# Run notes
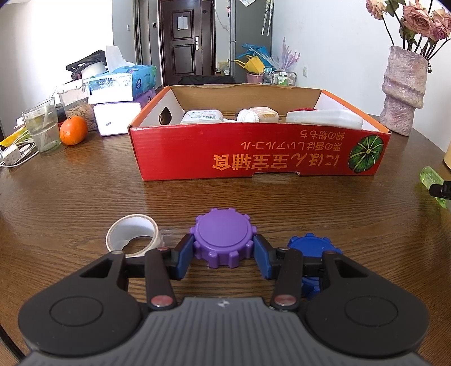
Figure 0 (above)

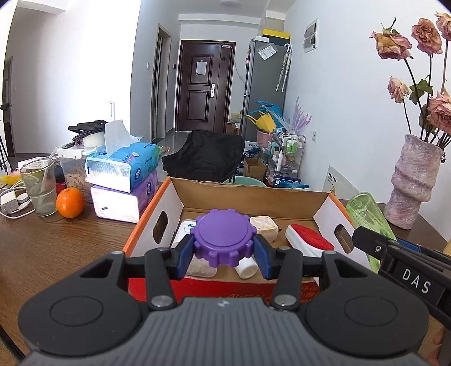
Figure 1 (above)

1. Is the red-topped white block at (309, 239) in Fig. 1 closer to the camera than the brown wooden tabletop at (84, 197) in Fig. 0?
No
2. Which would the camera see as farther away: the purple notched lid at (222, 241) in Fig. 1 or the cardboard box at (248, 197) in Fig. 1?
cardboard box
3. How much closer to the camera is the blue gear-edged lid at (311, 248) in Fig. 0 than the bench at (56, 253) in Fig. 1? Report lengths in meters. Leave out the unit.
0.101
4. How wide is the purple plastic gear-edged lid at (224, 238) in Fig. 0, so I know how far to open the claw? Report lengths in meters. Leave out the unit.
0.040
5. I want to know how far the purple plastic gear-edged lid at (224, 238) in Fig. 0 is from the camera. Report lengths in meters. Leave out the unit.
0.141
